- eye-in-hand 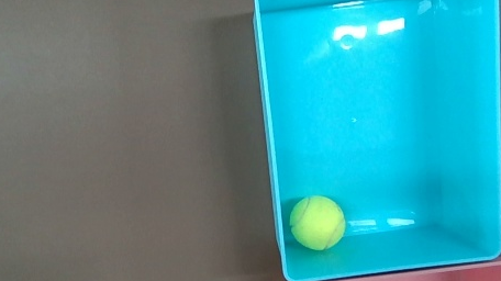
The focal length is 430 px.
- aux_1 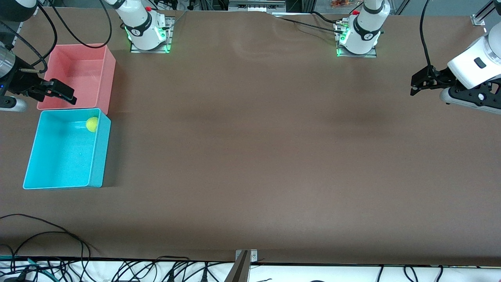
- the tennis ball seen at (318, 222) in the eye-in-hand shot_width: 2.6 inches
